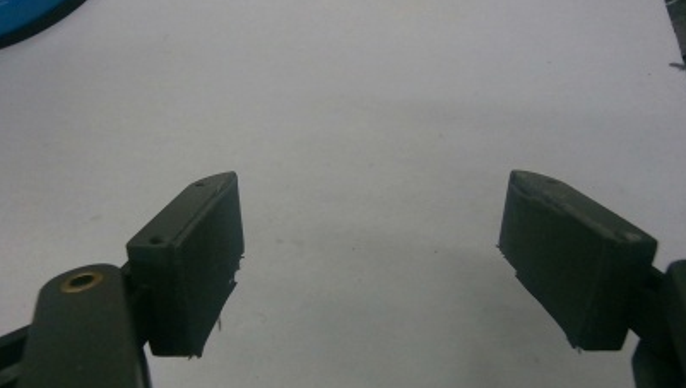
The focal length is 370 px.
dist the spot at [235, 332] to the spot at [591, 192] (m)? Leave out the unit.
0.134
Which sits closer to the camera, the spot at [591, 192] or the spot at [529, 371], in this frame?
spot at [529, 371]
How far from the camera would you say the spot at [445, 164] is (m)? Leave out the unit.
0.145
Quick sanity check: the spot at [411, 240] more than 0.09 meters out from the camera?
Yep.
What is the direct line distance between the spot at [158, 294] and the spot at [216, 88] (m)? Leave out the unit.
0.137
Give me the range from the camera to the spot at [158, 294]. Use m. Leave out the unit.
0.068
Report the point-to-point distance between the spot at [445, 164] and the spot at [529, 371]. Use m. Leave out the unit.
0.075
